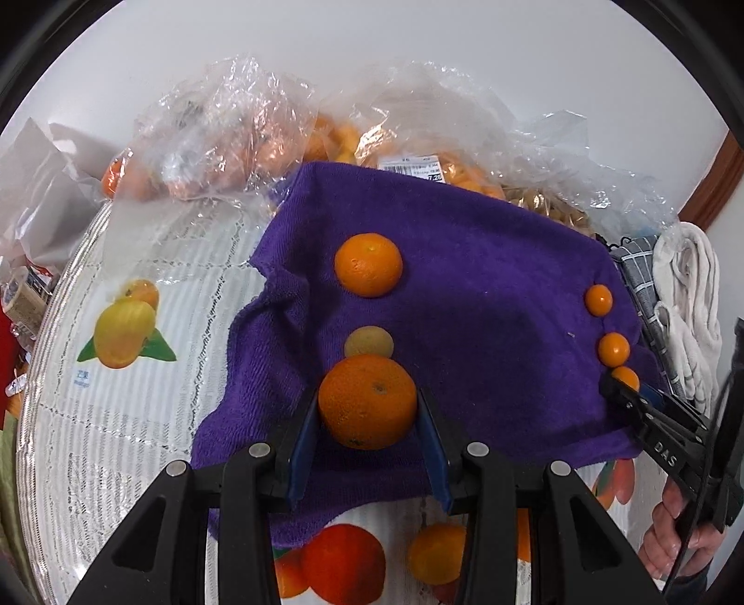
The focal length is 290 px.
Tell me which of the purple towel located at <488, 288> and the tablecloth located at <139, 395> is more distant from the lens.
the purple towel
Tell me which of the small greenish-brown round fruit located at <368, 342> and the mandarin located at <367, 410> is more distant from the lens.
the small greenish-brown round fruit
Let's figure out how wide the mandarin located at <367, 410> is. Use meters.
approximately 0.037 meters
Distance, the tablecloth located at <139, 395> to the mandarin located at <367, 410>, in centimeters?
approximately 13.4 centimeters
